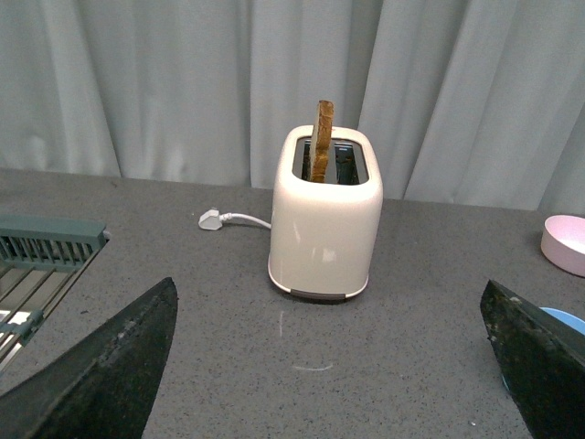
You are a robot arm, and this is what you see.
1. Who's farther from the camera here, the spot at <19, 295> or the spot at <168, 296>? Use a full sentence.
Of the spot at <19, 295> and the spot at <168, 296>, the more remote from the camera is the spot at <19, 295>.
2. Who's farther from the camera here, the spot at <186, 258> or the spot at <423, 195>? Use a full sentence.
Of the spot at <186, 258> and the spot at <423, 195>, the more remote from the camera is the spot at <423, 195>.
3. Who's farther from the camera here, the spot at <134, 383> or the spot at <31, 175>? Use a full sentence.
Of the spot at <134, 383> and the spot at <31, 175>, the more remote from the camera is the spot at <31, 175>.
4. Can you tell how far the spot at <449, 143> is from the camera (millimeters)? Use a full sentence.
From the look of it, the spot at <449, 143> is 634 millimeters from the camera.
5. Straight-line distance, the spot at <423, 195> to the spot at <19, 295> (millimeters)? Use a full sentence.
The real-world distance between the spot at <423, 195> and the spot at <19, 295> is approximately 689 millimeters.
